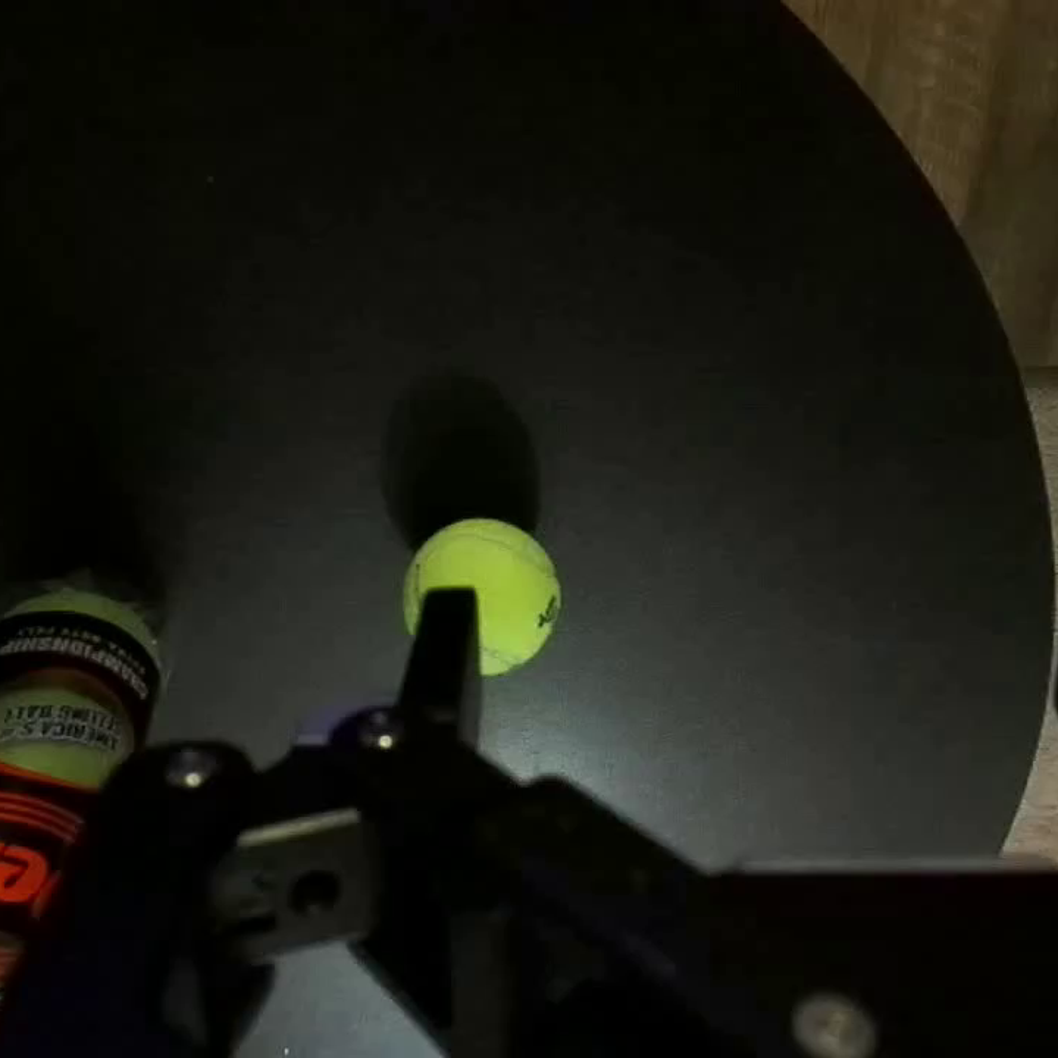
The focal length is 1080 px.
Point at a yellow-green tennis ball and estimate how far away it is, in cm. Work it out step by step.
Position in the image: (481, 556)
Edges: (418, 552), (552, 631)
Span in pixels = √((552 - 418)² + (631 - 552)²) = 156 px
Real span ≈ 6.6 cm
Distance = focal length × real span / span in pixels = 1080 × 6.6 / 156 = 45.7 cm
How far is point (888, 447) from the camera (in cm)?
50.8
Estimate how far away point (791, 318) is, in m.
0.466
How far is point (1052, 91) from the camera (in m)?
1.222
